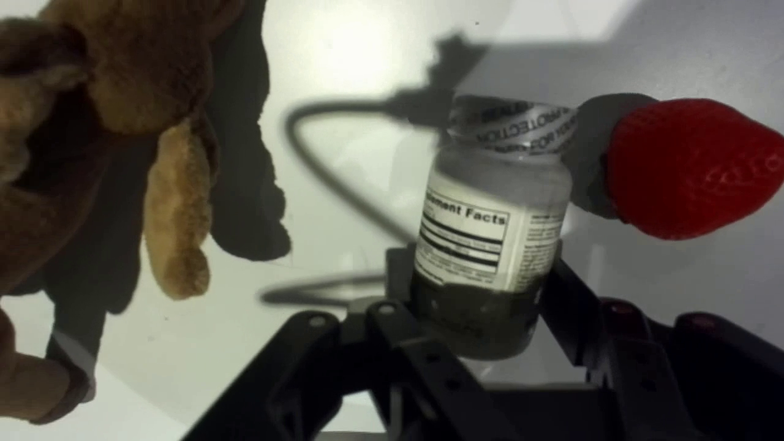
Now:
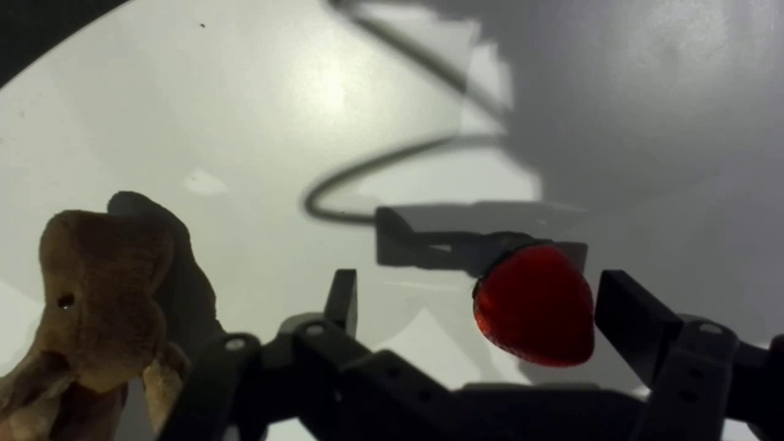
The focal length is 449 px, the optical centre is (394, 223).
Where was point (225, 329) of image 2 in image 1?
[267, 138]
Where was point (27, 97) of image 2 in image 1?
out of view
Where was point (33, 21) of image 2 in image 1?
out of view
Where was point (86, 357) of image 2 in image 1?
[113, 54]
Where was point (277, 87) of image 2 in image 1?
out of view
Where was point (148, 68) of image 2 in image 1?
out of view
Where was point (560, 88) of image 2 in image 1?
out of view
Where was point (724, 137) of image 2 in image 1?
out of view
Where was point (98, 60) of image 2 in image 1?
out of view
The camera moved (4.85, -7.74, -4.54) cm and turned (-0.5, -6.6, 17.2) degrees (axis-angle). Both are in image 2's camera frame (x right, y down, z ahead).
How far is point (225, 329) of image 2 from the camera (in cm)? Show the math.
In image 1: (267, 138)
Lens distortion: small
Corrected for the turn = (267, 138) rotated by (0.5, 6.6, -17.2) degrees = (301, 169)
Disparity in y = 169 - 329 = -160 px
Pixels from centre = 169 - 223 = -54 px
Depth = (focal length * move down - pixels from centre * move ahead) / disparity = (449 * (-7.74) - (-54) * (-4.54)) / (-160) = (-3475.26 - 245.16) / (-160) = -3720.42 / (-160) = 23.3 cm
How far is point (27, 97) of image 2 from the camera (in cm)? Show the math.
In image 1: out of view, so can't triangulate
Depth by eye: about 20.3 cm
